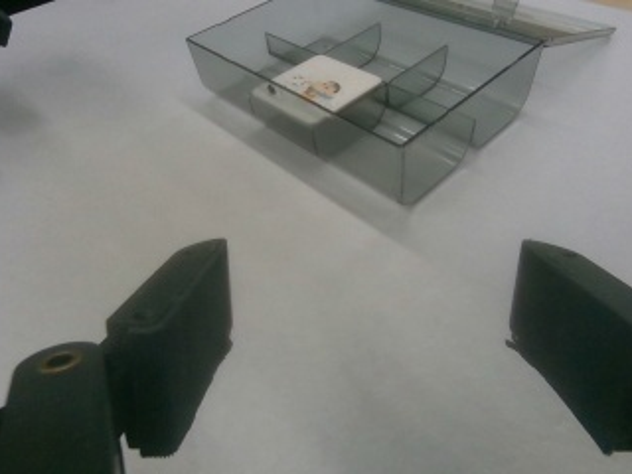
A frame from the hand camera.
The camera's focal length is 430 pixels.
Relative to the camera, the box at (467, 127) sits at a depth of 8.6 inches.
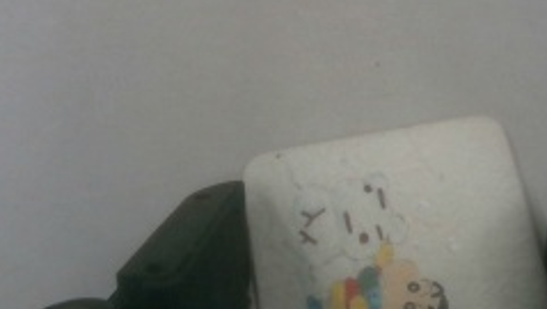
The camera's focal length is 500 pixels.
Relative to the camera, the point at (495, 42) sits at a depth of 4.6 inches.
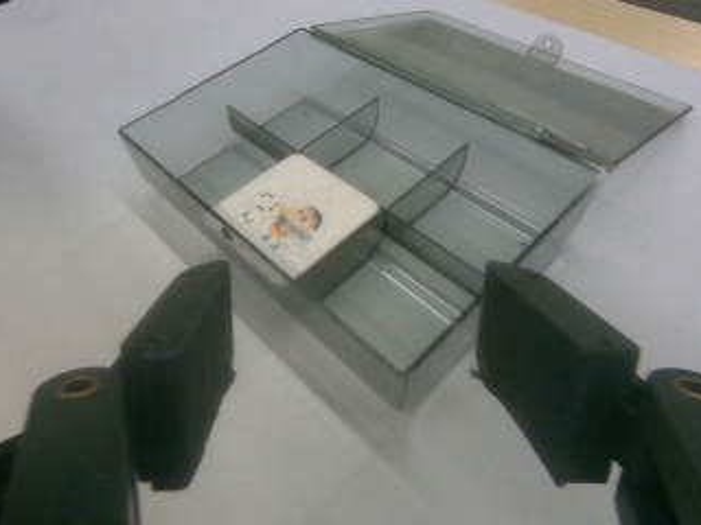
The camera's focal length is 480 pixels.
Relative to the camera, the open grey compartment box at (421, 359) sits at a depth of 5.9 inches.
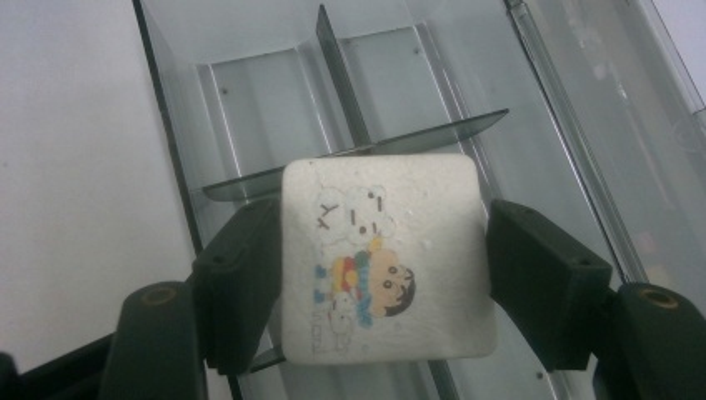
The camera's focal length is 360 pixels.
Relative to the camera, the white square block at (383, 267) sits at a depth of 3.5 inches.
